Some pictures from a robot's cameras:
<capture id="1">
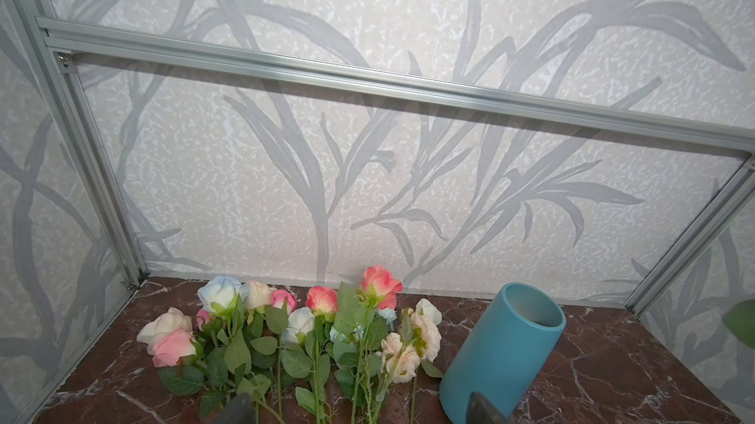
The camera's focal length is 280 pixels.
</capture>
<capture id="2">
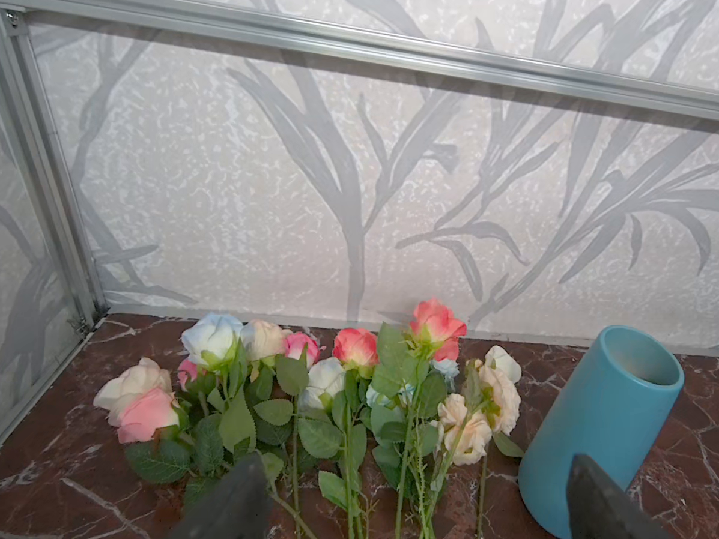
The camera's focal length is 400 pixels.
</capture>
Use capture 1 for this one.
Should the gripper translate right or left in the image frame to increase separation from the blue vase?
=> Left
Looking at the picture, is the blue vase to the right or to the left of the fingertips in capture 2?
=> Right
